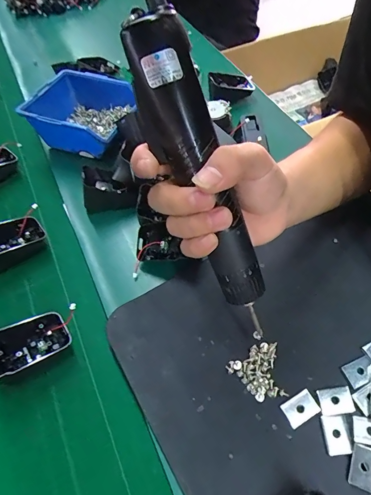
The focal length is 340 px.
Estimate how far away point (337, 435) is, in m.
0.27
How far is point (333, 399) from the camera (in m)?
0.28
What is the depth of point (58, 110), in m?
0.44
